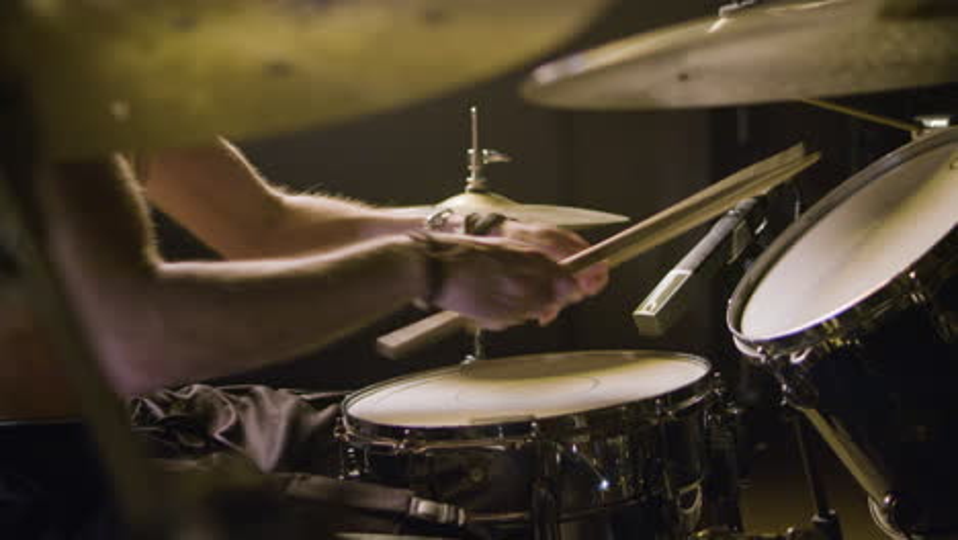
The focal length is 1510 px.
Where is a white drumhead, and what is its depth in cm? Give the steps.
Position in the image: (527, 389)
Edges: (351, 410), (707, 365)
Apparent size = √((707 - 351)² + (410 - 365)²) = 359 px
Actual size ≈ 34.2 cm
Distance from the camera = focal length × actual size / apparent size = 1510 × 34.2 / 359 = 143.8 cm
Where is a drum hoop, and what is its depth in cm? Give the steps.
Position in the image: (537, 424)
Edges: (344, 436), (713, 391)
Apparent size = √((713 - 344)² + (436 - 391)²) = 372 px
Actual size ≈ 31.7 cm
Distance from the camera = focal length × actual size / apparent size = 1510 × 31.7 / 372 = 128.7 cm
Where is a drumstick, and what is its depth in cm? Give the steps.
Position in the image: (627, 238)
Edges: (381, 352), (815, 156)
Apparent size = √((815 - 381)² + (352 - 156)²) = 476 px
Actual size ≈ 43.9 cm
Distance from the camera = focal length × actual size / apparent size = 1510 × 43.9 / 476 = 139.3 cm
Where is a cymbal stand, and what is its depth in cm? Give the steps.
Position in the image: (477, 187)
Edges: (477, 107), (477, 358)
Apparent size = 358 - 107 = 251 px
Actual size ≈ 27.5 cm
Distance from the camera = focal length × actual size / apparent size = 1510 × 27.5 / 251 = 165.4 cm
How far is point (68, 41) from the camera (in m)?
0.863
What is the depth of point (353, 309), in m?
1.197
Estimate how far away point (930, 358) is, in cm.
126.6
